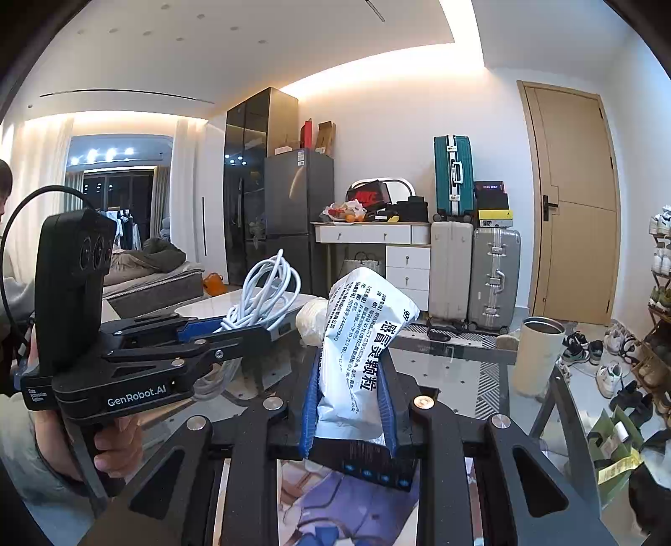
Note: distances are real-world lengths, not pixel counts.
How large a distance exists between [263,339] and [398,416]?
0.113 m

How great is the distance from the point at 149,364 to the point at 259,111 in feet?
9.809

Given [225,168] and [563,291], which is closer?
[563,291]

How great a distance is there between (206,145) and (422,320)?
3423 mm

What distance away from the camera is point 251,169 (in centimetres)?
241.1

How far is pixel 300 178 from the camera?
6.705 ft

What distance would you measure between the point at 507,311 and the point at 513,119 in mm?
1611

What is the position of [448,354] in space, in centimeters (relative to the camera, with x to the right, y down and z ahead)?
(22.5, 14.2, 53.9)

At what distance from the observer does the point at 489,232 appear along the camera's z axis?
1.473m

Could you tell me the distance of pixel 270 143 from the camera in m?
2.215

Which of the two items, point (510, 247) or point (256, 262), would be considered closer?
point (510, 247)

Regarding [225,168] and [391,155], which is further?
[225,168]

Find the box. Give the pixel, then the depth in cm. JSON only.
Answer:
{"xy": [369, 462], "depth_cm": 22.2}

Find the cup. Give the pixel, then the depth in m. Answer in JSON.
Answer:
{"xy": [539, 357], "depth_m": 0.314}

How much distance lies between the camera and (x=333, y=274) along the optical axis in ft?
7.882

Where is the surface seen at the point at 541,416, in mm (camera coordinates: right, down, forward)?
(305, 198, 286)

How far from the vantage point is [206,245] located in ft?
9.953

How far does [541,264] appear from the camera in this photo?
1687 mm

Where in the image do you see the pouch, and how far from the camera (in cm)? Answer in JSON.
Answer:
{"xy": [365, 336], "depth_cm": 11.0}

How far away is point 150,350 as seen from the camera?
0.347ft
